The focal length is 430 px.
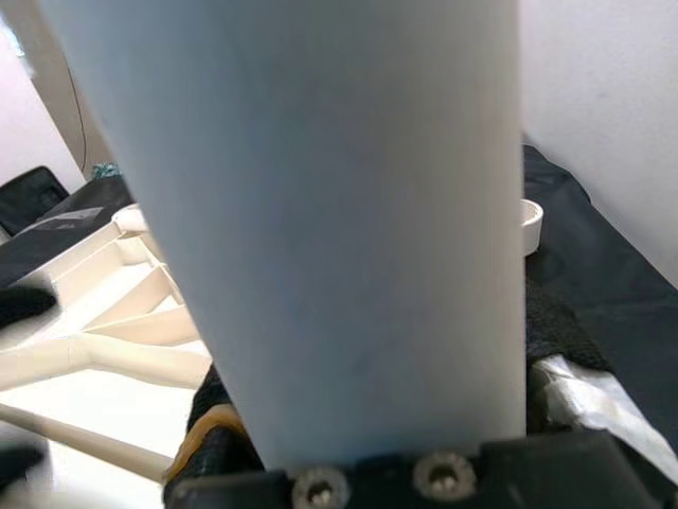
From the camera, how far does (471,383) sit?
2.54 inches

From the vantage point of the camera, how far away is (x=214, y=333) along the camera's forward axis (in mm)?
63

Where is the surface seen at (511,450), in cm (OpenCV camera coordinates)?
(2.4, 2.8, 6.0)

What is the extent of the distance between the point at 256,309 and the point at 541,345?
1.87 inches

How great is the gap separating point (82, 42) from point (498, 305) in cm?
6.0

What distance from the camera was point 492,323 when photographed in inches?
2.44

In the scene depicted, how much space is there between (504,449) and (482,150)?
0.136 feet

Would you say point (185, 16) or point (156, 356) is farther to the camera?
point (156, 356)

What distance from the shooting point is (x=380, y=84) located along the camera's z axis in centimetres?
4.4

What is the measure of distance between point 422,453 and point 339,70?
0.06m

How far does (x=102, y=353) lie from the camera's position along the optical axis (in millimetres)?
295

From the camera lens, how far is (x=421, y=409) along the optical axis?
64mm

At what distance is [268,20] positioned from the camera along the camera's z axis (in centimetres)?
4.1

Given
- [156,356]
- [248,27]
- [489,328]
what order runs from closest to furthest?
[248,27]
[489,328]
[156,356]

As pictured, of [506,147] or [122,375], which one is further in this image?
[122,375]

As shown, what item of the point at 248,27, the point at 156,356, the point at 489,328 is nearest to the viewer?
the point at 248,27

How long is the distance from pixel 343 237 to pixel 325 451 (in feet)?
0.12

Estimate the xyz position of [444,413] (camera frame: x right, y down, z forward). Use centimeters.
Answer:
(1.6, 2.5, 6.5)

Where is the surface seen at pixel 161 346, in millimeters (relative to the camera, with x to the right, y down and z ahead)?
(-127, 68, 303)

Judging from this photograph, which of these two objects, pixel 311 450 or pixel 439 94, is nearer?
pixel 439 94

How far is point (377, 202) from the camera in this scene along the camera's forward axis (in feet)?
0.16

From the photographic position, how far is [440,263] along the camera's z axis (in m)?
0.05
